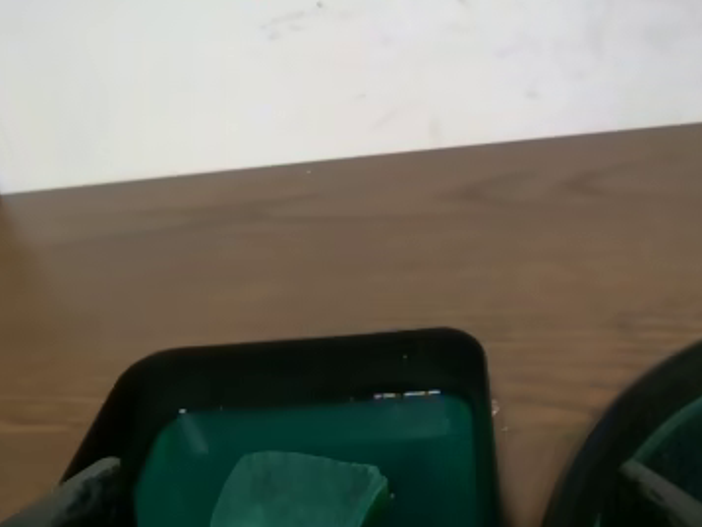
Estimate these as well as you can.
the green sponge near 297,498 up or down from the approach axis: down
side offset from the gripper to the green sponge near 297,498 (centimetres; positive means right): -3
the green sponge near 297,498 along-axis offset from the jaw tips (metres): 0.12
